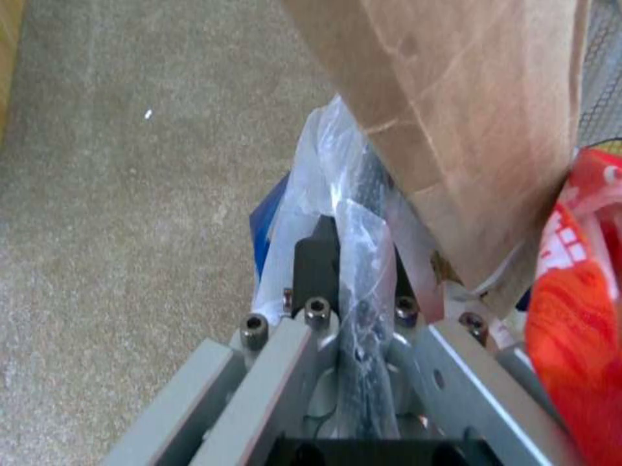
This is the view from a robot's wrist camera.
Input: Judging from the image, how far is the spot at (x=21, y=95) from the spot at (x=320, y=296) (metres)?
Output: As the crow flies, the spot at (x=21, y=95) to the spot at (x=320, y=296) is 0.534 metres.
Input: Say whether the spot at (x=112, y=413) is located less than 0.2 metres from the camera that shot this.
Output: nope
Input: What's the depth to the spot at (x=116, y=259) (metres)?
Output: The spot at (x=116, y=259) lies at roughly 0.401 metres from the camera.
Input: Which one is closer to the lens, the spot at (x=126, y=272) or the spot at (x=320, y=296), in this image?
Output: In the depth comparison of the spot at (x=126, y=272) and the spot at (x=320, y=296), the closer one is the spot at (x=320, y=296).
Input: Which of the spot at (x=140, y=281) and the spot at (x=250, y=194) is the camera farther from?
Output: Given the spot at (x=140, y=281) and the spot at (x=250, y=194), the farther one from the lens is the spot at (x=250, y=194).
